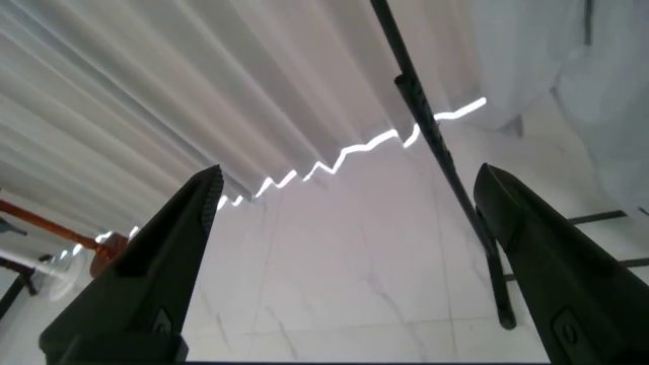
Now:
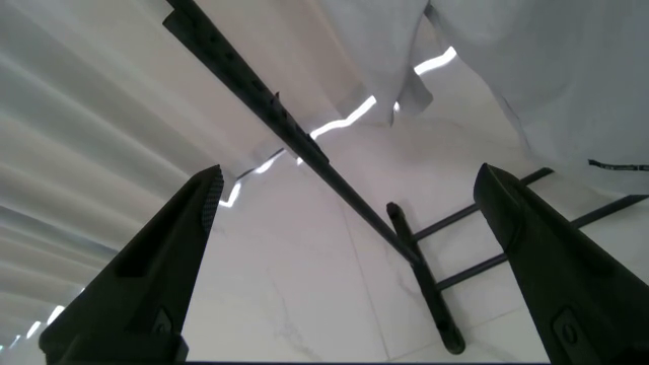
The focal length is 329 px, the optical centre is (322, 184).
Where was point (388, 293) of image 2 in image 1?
[461, 272]
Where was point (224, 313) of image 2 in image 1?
[320, 252]
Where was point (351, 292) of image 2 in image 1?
[430, 263]
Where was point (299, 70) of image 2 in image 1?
[425, 67]
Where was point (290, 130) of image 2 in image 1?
[441, 150]
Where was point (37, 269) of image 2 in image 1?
[179, 181]
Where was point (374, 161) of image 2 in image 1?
[472, 161]
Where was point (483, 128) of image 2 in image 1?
[584, 156]
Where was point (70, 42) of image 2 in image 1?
[255, 21]
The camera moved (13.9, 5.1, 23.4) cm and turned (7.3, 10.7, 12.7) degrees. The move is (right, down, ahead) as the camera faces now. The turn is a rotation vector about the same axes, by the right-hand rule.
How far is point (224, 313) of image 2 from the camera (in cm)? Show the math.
Match in image 1: (320, 252)
Lens distortion: small
With the camera's turn undone = (320, 252) rotated by (-7.3, -10.7, -12.7) degrees = (278, 304)
Shift in x = 278 - 224 = 54 px
Pixels from centre = 278 - 322 = -44 px
Depth = (focal length * move right - pixels from centre * move ahead) / shift = (329 * 13.9 - (-44) * 23.4) / 54 = (4573.1 - (-1029.6)) / 54 = 5602.7 / 54 = 103.8 cm
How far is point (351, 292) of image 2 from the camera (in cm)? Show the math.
Match in image 1: (430, 263)
Lens distortion: small
With the camera's turn undone = (430, 263) rotated by (-7.3, -10.7, -12.7) degrees = (387, 285)
Shift in x = 387 - 351 = 36 px
Pixels from centre = 387 - 322 = 65 px
Depth = (focal length * move right - pixels from centre * move ahead) / shift = (329 * 13.9 - 65 * 23.4) / 36 = (4573.1 - 1521) / 36 = 3052.1 / 36 = 84.8 cm
